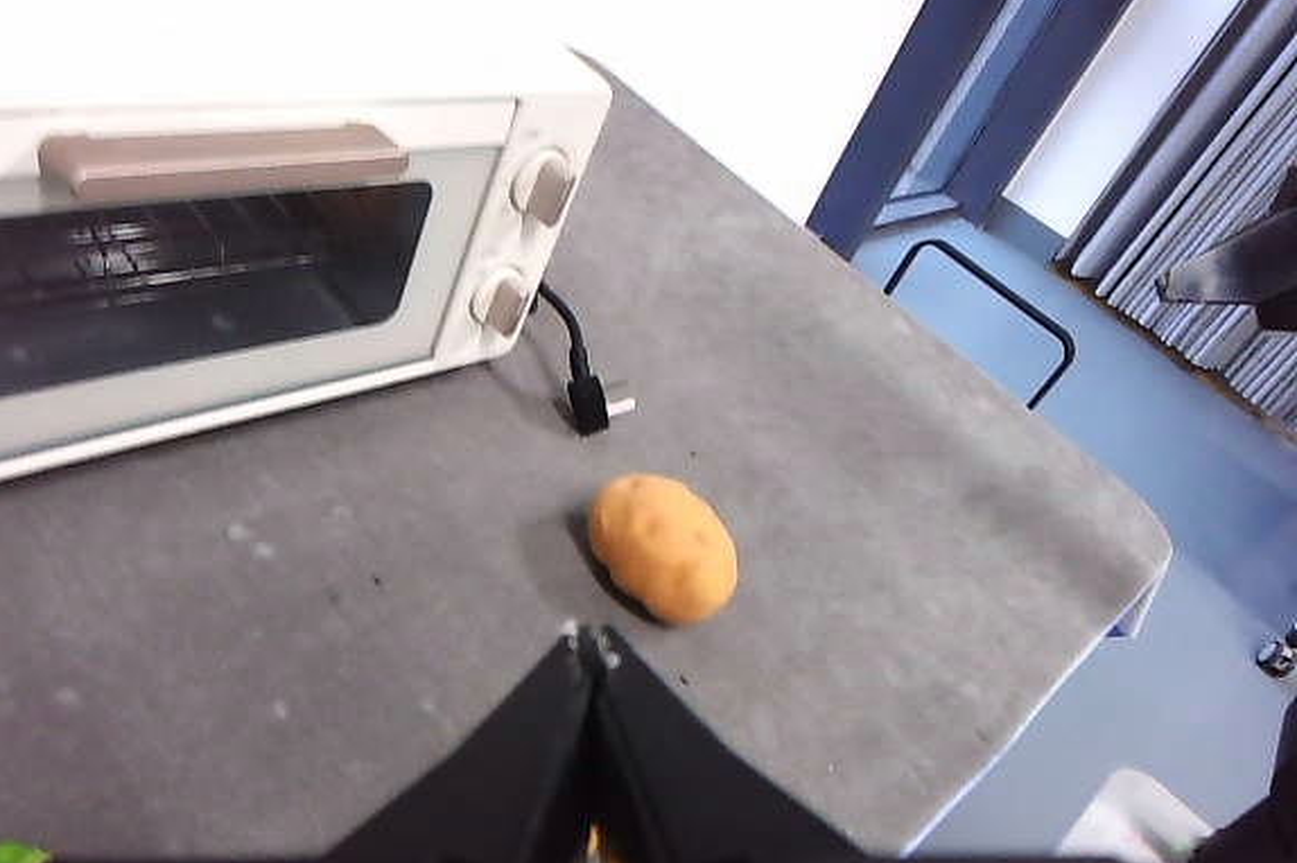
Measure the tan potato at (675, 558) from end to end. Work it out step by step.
True span ≈ 8.9 cm
Opposite edges: (604, 486), (722, 605)
Span in pixels = √((722 - 604)² + (605 - 486)²) = 168 px
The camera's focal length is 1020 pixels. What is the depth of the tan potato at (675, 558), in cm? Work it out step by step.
Distance = focal length · true span / span in pixels = 1020 · 8.9 / 168 = 54.0 cm
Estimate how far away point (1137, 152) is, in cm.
306.4
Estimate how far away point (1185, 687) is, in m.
2.007
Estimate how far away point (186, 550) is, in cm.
48.0
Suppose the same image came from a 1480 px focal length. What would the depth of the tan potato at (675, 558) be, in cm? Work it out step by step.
Distance = focal length · true span / span in pixels = 1480 · 8.9 / 168 = 78.4 cm
